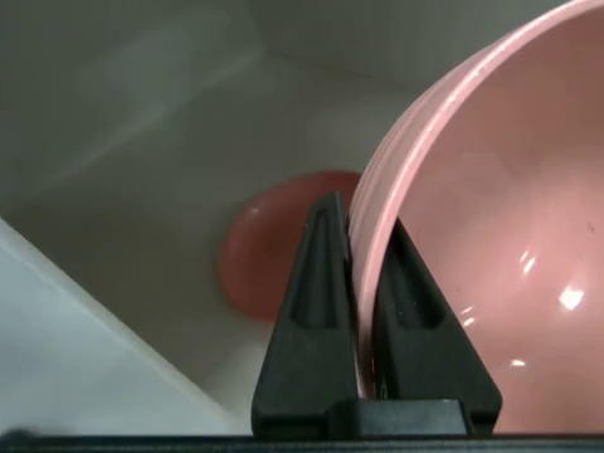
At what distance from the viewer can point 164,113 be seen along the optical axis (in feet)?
1.89

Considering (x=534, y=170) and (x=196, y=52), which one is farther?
(x=196, y=52)

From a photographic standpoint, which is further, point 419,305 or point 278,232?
point 278,232

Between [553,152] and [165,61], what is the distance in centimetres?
51.9

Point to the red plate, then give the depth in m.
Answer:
[263,257], 0.351 m

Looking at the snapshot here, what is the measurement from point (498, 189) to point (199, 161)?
1.285 feet

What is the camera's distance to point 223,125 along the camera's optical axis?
1.709 feet

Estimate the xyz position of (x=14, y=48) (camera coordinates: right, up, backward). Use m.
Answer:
(-0.294, 0.183, -0.438)

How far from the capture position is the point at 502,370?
151mm

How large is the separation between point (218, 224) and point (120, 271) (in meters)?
0.10

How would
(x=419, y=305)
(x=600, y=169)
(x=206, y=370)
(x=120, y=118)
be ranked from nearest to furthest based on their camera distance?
(x=419, y=305) < (x=600, y=169) < (x=206, y=370) < (x=120, y=118)

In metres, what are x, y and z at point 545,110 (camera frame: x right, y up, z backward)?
(0.078, 0.037, -0.129)

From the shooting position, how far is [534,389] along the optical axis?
0.482 feet

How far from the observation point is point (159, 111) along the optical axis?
57.5 cm

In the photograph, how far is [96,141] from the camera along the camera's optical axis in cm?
52.9

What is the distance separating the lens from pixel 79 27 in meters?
0.47

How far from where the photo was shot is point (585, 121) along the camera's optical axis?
0.435ft

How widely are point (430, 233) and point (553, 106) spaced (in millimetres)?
56
